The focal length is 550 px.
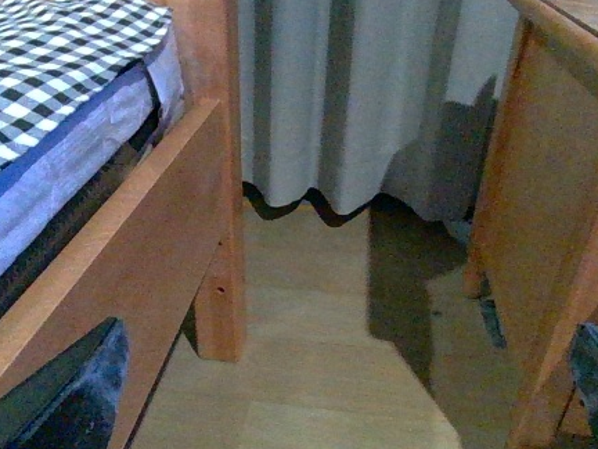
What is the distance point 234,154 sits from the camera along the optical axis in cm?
60.4

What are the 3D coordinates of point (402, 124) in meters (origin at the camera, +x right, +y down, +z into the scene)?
(0.187, -0.182, 1.006)

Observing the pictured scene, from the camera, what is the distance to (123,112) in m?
0.400

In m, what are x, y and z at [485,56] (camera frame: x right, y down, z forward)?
(0.293, -0.265, 0.869)

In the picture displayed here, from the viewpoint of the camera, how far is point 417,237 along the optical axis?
1.061 meters

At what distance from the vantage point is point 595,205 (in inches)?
16.98

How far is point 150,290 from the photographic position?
0.399 m

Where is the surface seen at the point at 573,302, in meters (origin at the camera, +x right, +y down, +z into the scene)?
(0.236, 0.067, 0.473)

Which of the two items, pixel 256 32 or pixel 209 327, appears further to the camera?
pixel 256 32

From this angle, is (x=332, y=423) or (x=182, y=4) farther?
(x=332, y=423)

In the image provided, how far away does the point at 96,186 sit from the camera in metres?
0.369

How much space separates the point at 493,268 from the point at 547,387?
0.749ft

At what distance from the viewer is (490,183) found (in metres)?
0.768

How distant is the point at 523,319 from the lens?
1.927 feet

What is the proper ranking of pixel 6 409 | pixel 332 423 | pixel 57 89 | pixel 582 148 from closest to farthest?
pixel 6 409 → pixel 57 89 → pixel 582 148 → pixel 332 423

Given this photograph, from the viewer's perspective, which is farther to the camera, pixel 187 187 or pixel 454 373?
pixel 454 373

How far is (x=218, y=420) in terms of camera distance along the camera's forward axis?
681mm

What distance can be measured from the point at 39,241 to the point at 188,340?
52.2 cm

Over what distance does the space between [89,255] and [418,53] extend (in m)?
0.762

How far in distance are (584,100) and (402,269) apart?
20.89 inches

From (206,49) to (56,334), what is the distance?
0.343m

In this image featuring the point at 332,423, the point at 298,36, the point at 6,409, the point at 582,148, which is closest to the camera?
the point at 6,409

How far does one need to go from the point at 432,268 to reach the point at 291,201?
13.11 inches
